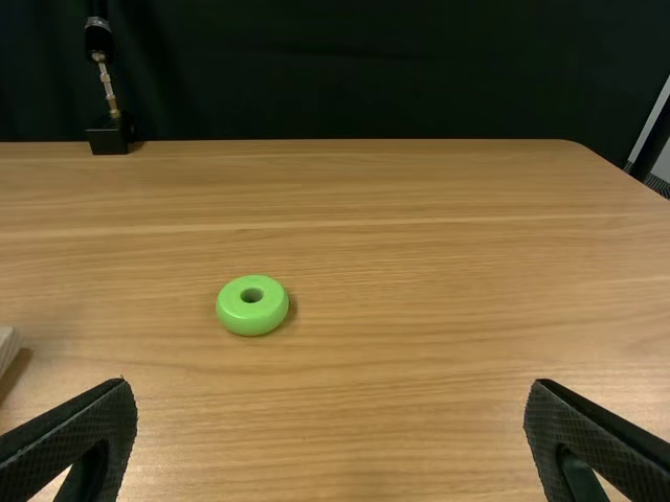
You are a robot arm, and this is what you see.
Give the depth of pixel <146, 440> relative to the camera. Report lengths in metres. -> 0.231
Depth of pixel <424, 442> from the viewer in metres? -> 0.236
how far away is pixel <592, 348> from the camera in this shot
Report lengths in metres. -> 0.296
